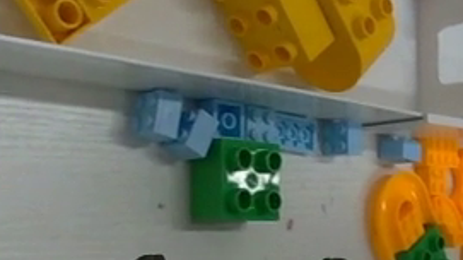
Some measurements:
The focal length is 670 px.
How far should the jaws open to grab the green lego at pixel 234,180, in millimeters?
Approximately 36 mm.

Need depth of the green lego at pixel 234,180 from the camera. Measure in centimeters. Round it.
Approximately 26 cm.

